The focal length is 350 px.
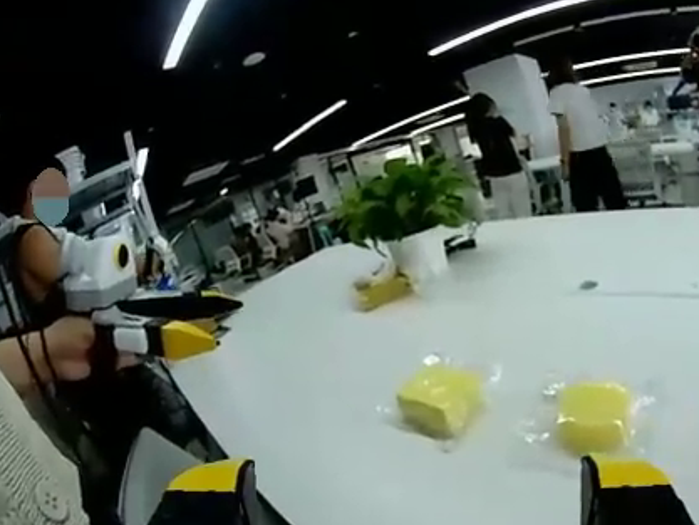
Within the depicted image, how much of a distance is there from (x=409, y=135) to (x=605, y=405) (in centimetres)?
612.6

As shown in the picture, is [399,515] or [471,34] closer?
[399,515]

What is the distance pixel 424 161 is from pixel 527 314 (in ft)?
1.599

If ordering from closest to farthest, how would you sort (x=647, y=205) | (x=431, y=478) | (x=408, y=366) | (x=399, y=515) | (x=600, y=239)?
(x=399, y=515) → (x=431, y=478) → (x=408, y=366) → (x=600, y=239) → (x=647, y=205)

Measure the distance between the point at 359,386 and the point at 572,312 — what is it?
0.373m

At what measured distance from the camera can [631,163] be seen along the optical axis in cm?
227.3

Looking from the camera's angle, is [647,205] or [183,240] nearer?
[647,205]

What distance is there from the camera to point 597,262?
24.33 inches

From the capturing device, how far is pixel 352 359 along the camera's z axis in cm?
64.5

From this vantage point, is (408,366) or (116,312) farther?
(408,366)

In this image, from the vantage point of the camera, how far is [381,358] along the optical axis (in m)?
0.607

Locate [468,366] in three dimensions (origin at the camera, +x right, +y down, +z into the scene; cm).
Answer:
(17.2, 15.1, 47.8)

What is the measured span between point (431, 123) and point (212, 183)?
13.353 feet

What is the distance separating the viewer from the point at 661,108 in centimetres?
373.6

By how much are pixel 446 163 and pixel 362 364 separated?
568 mm

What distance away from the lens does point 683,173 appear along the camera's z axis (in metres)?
1.933

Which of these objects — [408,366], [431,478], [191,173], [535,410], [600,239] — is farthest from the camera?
[191,173]

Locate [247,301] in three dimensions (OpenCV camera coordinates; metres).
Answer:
(-0.488, 0.170, 1.622)

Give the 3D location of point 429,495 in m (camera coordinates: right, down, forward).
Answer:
(0.071, 0.228, 0.286)

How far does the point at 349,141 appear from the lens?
20.843 ft

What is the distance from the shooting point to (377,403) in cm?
48.0

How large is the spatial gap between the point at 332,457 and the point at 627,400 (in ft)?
1.155

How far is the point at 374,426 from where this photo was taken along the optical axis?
1.408 ft
